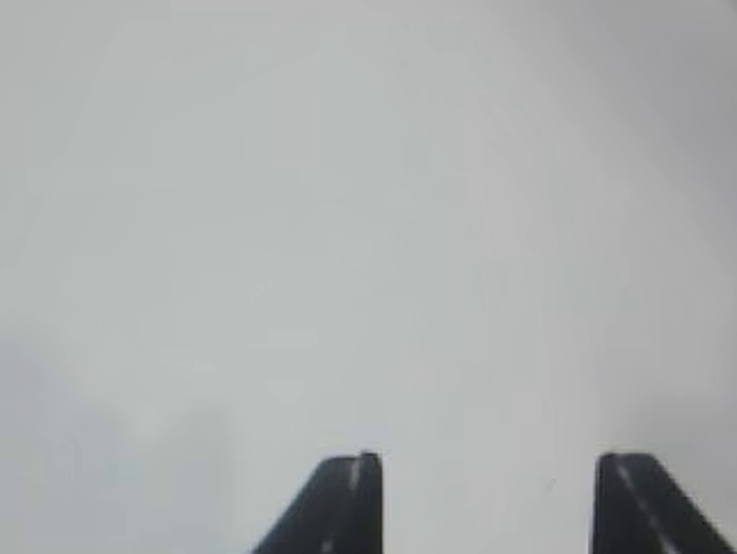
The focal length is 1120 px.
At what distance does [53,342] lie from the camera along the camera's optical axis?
1.374ft

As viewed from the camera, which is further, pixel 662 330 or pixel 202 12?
pixel 202 12

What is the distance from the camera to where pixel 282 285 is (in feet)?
1.379

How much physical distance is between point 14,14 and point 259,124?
14.2 centimetres

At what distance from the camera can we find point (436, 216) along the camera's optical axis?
429 mm

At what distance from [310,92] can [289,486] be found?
17.9cm

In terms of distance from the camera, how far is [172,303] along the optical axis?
422mm

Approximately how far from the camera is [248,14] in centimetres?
50.9

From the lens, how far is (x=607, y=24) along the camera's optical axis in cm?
47.6

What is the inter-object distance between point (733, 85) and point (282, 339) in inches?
8.20

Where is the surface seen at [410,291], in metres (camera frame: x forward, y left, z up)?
(0.410, -0.015, -0.005)

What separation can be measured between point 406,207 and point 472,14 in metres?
0.110

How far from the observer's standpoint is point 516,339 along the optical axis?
39.2 centimetres

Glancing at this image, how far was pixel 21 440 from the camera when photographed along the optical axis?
1.300 ft

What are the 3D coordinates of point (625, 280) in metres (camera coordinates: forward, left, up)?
(0.400, -0.093, -0.001)

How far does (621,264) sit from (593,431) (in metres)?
0.068

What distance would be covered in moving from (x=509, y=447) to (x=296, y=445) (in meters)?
0.071

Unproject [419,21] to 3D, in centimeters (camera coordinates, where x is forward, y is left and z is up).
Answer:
(49.3, -2.3, 11.3)

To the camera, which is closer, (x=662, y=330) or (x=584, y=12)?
(x=662, y=330)

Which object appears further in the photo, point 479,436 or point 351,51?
point 351,51

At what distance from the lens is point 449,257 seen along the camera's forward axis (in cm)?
41.7
